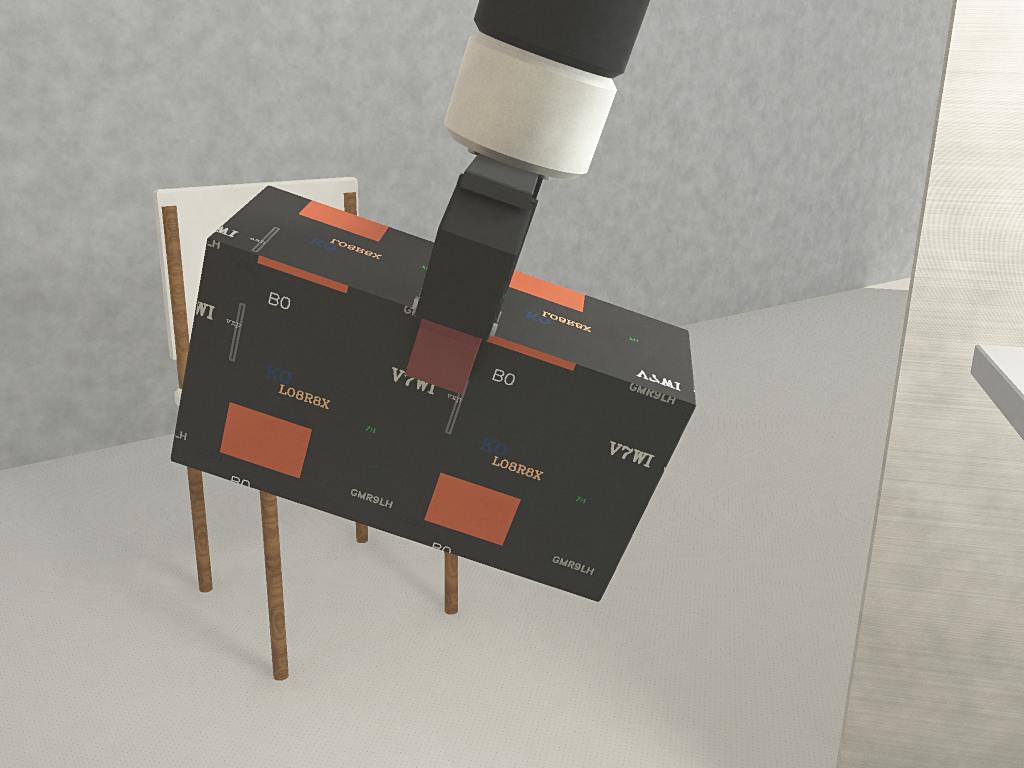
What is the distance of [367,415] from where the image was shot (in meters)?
0.368

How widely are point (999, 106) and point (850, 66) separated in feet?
12.274

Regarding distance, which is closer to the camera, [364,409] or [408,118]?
[364,409]

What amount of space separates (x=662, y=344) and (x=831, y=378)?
333.4cm

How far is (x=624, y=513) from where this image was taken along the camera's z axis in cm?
37.6

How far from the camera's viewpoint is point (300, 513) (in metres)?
2.421

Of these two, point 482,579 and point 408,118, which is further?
point 408,118

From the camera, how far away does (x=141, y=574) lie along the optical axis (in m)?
2.126

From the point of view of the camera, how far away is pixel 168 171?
269.7cm

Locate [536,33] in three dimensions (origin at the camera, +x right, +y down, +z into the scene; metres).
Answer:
(0.008, -0.116, 0.318)

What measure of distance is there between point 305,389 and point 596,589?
0.143 metres

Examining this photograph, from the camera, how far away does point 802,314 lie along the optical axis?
4416 millimetres

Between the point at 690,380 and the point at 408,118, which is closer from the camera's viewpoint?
the point at 690,380

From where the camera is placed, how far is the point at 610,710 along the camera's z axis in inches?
67.31

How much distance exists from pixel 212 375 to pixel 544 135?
0.155 metres

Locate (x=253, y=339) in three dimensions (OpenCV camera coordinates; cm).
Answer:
(-9.6, -1.7, 35.8)

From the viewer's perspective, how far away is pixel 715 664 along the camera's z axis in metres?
1.845
